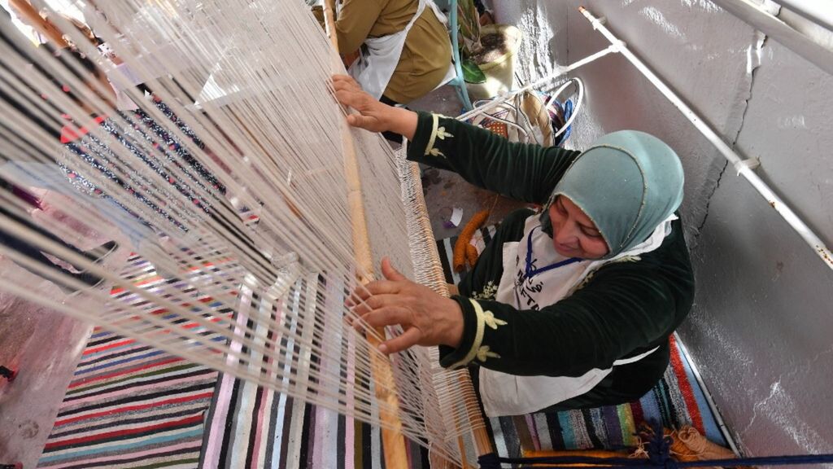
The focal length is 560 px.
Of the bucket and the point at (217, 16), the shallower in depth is the point at (217, 16).
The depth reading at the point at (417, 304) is 86.4 centimeters.
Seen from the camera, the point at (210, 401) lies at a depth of 174.9 centimeters.
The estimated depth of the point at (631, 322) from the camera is 97.2 centimeters.
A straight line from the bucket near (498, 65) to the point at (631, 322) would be 158.5 centimeters long.
